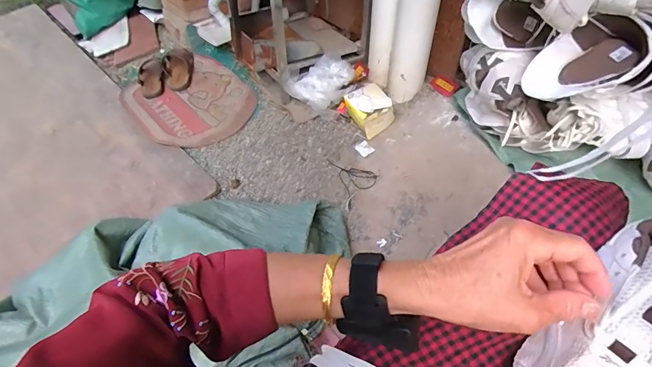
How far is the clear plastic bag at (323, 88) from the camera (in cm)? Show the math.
Opposite edges: (338, 57), (307, 104)
Real size ≈ 18.9 cm
Apparent size = √((338 − 307)² + (104 − 57)²) = 56 px
Focal length ≈ 380 px
Distance = focal length × real size / apparent size = 380 × 18.9 / 56 = 128.2 cm
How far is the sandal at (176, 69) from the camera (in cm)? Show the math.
Opposite edges: (178, 48), (178, 91)
Real size ≈ 17.2 cm
Apparent size = 91 − 48 = 43 px
Distance = focal length × real size / apparent size = 380 × 17.2 / 43 = 152.0 cm
